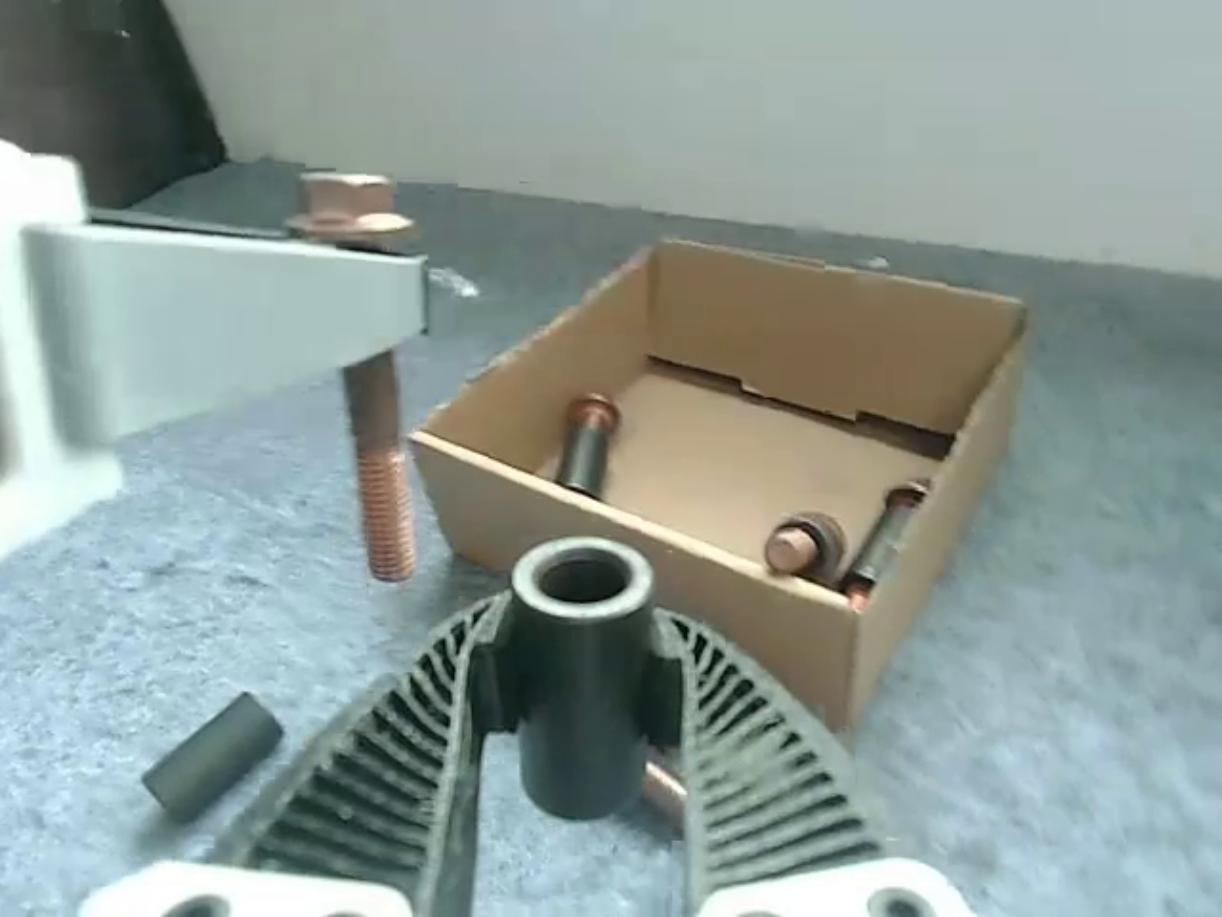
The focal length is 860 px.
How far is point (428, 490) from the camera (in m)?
0.287
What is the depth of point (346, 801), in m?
0.084
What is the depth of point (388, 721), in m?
0.095
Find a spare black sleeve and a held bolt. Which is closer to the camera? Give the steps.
Spare black sleeve: at (212, 751), depth ≈ 23.6 cm
Held bolt: at (377, 449), depth ≈ 16.0 cm
Compare the depths: 16.0 < 23.6
Closer: held bolt
